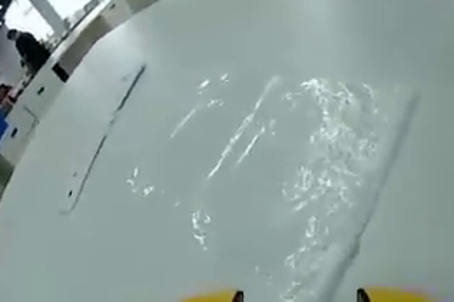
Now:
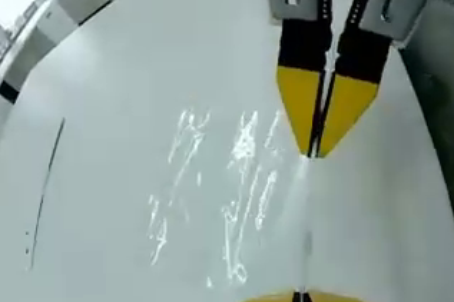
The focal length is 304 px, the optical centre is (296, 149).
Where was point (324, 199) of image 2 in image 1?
out of view
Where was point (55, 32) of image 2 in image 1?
[116, 19]
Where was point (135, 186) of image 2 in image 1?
[256, 112]
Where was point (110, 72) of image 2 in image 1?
[211, 23]
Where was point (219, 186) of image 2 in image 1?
[388, 104]
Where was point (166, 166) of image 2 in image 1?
[306, 89]
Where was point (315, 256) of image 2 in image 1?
out of view
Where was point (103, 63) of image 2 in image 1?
[199, 18]
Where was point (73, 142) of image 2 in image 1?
[158, 83]
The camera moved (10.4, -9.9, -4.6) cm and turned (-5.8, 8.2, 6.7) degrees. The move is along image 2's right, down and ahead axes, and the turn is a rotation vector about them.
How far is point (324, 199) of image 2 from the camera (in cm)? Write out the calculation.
In image 1: out of view, so can't triangulate
Depth ≈ 23.5 cm
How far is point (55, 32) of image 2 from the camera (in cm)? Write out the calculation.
In image 1: (116, 19)
Lens distortion: too large to triangulate
Depth ≈ 212.2 cm
